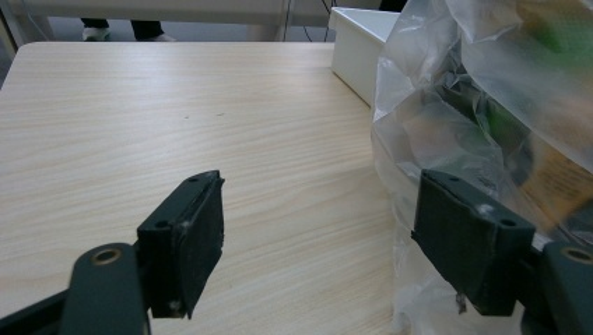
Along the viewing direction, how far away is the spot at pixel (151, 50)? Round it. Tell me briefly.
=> Depth: 16 inches.
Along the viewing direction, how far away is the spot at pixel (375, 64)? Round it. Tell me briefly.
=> Depth: 14 inches.
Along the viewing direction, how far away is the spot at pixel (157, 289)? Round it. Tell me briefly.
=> Depth: 3 inches.
